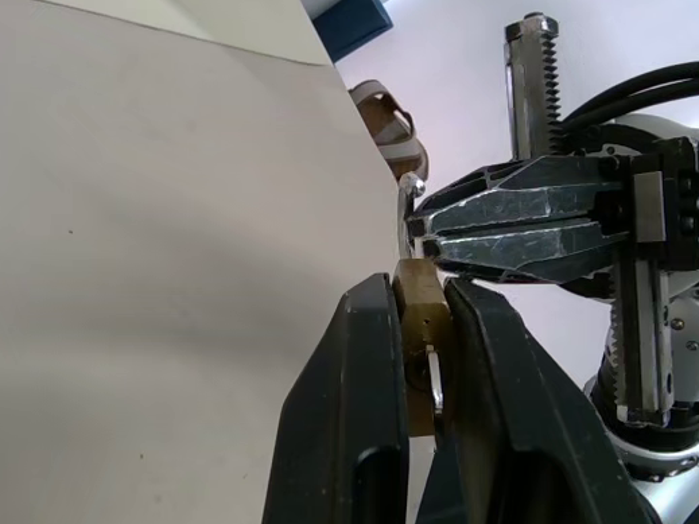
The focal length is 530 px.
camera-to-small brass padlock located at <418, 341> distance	8.8 centimeters.
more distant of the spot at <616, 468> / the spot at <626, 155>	The spot at <626, 155>.
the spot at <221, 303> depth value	28.1 centimeters.
